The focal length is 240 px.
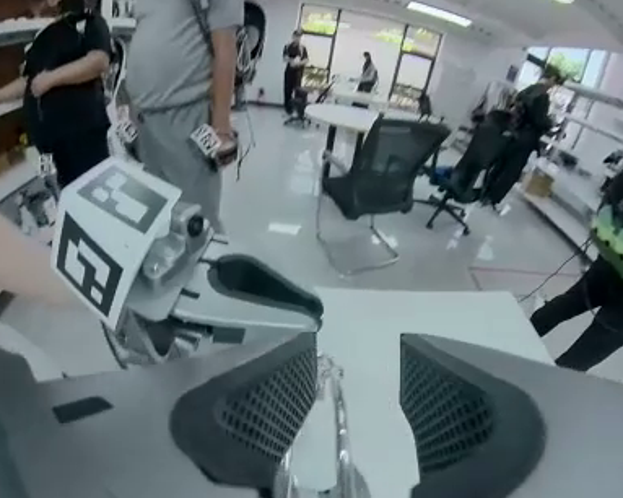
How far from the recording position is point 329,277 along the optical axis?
1.650 metres

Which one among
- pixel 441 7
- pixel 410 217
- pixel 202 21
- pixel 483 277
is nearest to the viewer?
pixel 202 21

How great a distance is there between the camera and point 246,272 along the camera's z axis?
0.217 meters

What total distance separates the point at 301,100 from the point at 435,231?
352.8cm

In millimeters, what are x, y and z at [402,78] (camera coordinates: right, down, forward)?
(2019, -3942, 4597)

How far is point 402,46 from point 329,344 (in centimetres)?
627.1

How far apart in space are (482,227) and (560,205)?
208.2 cm

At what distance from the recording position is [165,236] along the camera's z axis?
174 mm

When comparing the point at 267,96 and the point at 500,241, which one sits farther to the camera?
the point at 267,96

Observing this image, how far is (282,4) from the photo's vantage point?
3.696m

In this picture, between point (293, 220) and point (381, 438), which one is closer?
point (381, 438)

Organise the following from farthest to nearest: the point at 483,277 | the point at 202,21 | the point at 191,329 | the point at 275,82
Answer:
1. the point at 275,82
2. the point at 483,277
3. the point at 202,21
4. the point at 191,329

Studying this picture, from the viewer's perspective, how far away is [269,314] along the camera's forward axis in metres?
0.172

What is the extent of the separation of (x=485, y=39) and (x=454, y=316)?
22.461 ft

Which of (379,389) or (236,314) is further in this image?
(379,389)

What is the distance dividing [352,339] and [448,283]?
60.97 inches

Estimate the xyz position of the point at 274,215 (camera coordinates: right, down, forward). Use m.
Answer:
(-0.319, -0.276, 2.078)

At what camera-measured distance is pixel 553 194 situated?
2795 millimetres

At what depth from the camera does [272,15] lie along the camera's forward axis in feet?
12.672

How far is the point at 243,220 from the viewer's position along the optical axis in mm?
1992

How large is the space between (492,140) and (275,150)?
2.531m

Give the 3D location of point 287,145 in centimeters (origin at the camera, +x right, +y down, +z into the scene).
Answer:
(-37.3, -142.8, 326.5)

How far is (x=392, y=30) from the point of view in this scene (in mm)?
3926
